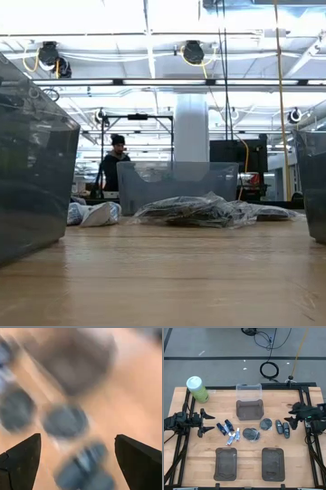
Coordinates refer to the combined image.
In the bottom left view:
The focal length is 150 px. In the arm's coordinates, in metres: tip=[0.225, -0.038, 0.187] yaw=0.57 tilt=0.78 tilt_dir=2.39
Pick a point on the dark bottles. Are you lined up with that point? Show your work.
Dark bottles: pixel (86, 468)
Going straight down, the gripper lands at: (91, 462)
Gap right in the picture ≈ -0.010 m
Gap up in the picture ≈ -0.010 m
Picture right, in the arm's axes = (cos(yaw), sin(yaw)) = (cos(0.57), sin(0.57)) = (0.842, 0.540)
Picture up, in the arm's axes = (-sin(yaw), cos(yaw)) = (-0.540, 0.842)
Move = gap right × picture right + gap up × picture up = -0.010 × (0.842, 0.540) + (-0.010) × (-0.540, 0.842) = (-0.003, -0.014) m
Goal = tip + move = (0.225, -0.038) + (-0.003, -0.014) = (0.222, -0.052) m
Distance to move = √((-0.003)² + (-0.014)²) = 0.014 m
Lined up (within 0.02 m)? 0.014 < 0.02, so yes
